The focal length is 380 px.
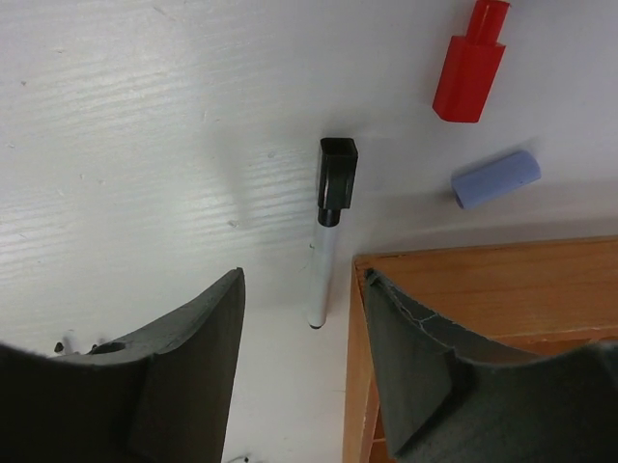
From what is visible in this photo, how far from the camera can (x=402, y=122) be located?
0.133m

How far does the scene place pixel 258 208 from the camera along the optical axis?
0.152 meters

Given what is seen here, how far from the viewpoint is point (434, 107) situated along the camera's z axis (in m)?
0.127

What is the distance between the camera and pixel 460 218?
0.537 feet

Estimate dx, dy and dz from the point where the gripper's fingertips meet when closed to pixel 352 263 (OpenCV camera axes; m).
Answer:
(0.022, -0.002, 0.025)

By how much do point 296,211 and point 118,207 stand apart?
7.0 centimetres

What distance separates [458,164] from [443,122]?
0.065 feet

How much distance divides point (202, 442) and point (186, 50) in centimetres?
10.7

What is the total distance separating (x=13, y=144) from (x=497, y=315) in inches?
7.33

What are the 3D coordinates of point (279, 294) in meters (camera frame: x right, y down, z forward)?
(-0.015, 0.031, 0.187)

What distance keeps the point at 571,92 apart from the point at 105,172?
0.168 meters

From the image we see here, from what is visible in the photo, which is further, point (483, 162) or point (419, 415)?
point (483, 162)

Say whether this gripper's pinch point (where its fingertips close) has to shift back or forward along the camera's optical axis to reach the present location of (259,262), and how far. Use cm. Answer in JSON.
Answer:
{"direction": "forward", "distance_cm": 2.3}

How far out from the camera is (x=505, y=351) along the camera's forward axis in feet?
0.227

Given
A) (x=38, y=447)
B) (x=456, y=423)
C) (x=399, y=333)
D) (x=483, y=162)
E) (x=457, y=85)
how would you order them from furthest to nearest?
(x=483, y=162) > (x=457, y=85) > (x=399, y=333) > (x=456, y=423) > (x=38, y=447)

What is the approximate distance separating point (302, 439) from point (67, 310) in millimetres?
212

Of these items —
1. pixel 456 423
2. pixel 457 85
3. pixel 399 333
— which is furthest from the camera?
pixel 457 85

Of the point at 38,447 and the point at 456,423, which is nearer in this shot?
the point at 38,447

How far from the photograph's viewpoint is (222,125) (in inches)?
5.05

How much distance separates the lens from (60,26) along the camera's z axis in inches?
4.16

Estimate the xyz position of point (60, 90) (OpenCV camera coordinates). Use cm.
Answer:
(-7.8, -4.5, 11.7)

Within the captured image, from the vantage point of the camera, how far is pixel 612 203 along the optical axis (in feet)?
0.538

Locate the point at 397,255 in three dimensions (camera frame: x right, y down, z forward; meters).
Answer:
(0.041, 0.010, 0.173)

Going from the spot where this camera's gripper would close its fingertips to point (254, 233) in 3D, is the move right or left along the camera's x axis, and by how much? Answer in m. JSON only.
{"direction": "left", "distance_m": 0.021}

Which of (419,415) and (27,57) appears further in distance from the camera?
(27,57)

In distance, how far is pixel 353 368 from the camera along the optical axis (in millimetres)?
203

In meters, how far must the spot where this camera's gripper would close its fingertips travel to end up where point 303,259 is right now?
0.024
